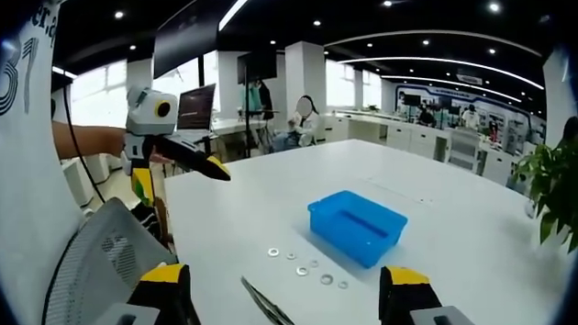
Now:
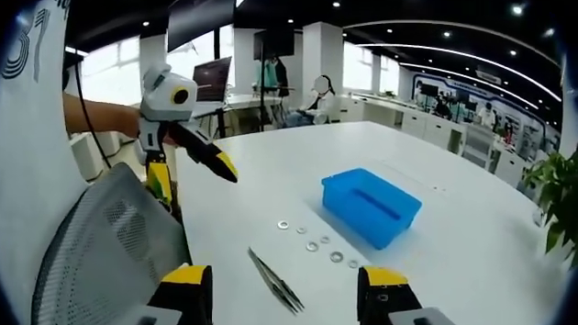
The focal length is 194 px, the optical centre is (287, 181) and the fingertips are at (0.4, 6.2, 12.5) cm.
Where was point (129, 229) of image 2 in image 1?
[123, 258]
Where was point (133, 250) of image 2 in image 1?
[128, 277]
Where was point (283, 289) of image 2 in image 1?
[277, 313]
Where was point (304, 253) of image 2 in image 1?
[294, 278]
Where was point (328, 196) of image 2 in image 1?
[316, 221]
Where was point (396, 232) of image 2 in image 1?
[384, 250]
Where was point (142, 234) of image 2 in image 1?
[135, 263]
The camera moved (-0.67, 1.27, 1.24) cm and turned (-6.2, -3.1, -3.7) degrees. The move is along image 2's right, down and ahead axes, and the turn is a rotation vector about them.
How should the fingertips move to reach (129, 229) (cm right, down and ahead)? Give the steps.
In image 1: (123, 258)
Lens distortion: too large to triangulate
Depth ≈ 18.4 cm
Right of the camera ≈ -20.3 cm
Down from the camera ≈ 6.2 cm
From the fingertips = (right, down, depth) - fingertips = (-20.3, 6.2, 18.4) - (0.4, 6.2, 12.5) = (-20.7, 0.0, 5.9) cm
Would the fingertips close on that exact spot? no
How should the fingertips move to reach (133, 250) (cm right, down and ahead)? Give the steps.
In image 1: (128, 277)
Lens distortion: too large to triangulate
Depth ≈ 17.3 cm
Right of the camera ≈ -19.0 cm
Down from the camera ≈ 8.5 cm
From the fingertips = (right, down, depth) - fingertips = (-19.0, 8.5, 17.3) - (0.4, 6.2, 12.5) = (-19.4, 2.3, 4.8) cm
Would the fingertips close on that exact spot? no
